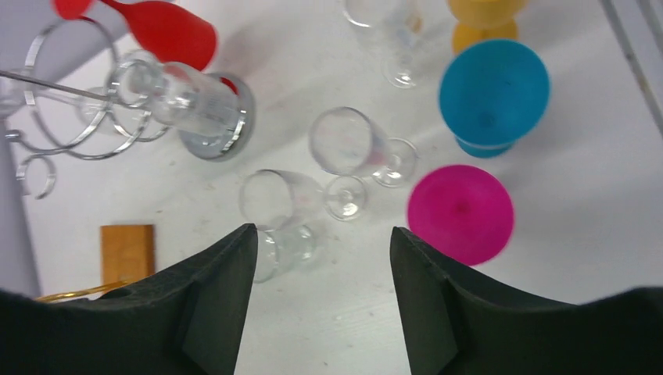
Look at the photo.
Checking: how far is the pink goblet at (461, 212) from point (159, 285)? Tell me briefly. Around 9.9 in, point to point.
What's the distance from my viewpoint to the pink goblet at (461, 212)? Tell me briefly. Roughly 11.1 in.
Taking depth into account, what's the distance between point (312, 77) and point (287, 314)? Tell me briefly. Roughly 14.2 in in a straight line.
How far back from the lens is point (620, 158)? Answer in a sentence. It's 14.5 in away.
